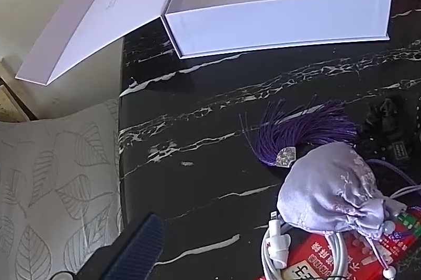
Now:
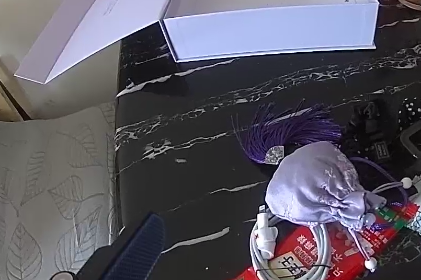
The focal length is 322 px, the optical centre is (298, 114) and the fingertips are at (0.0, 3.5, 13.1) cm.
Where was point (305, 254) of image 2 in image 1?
[320, 263]
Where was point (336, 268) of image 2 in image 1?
[352, 278]
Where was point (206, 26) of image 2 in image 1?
[211, 20]
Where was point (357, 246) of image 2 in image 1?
[375, 254]
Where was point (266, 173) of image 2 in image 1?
[277, 176]
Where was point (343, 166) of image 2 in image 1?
[360, 170]
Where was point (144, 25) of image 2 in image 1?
[146, 21]
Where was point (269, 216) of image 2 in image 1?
[280, 223]
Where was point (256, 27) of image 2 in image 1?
[263, 20]
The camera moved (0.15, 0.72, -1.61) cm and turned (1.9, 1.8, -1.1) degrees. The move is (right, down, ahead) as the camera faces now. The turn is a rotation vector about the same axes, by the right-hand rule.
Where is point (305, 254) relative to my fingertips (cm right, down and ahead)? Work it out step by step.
Match in image 1: (320, 263)
Lens distortion: too large to triangulate
Depth by eye ≈ 20.4 cm
Right of the camera ≈ 0.5 cm
Down from the camera ≈ 9.5 cm
Offset = (right, down, depth) - fingertips = (0.5, 9.5, 20.4) - (0.0, 3.5, 13.1) = (0.5, 6.0, 7.3) cm
Between the fingers? no
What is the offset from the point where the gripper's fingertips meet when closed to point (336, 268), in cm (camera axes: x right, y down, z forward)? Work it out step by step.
Match in image 1: (352, 278)
Lens distortion: too large to triangulate
Depth by eye ≈ 19.3 cm
Right of the camera ≈ 2.5 cm
Down from the camera ≈ 10.1 cm
Offset = (right, down, depth) - fingertips = (2.5, 10.1, 19.3) - (0.0, 3.5, 13.1) = (2.5, 6.6, 6.2) cm
Between the fingers? no
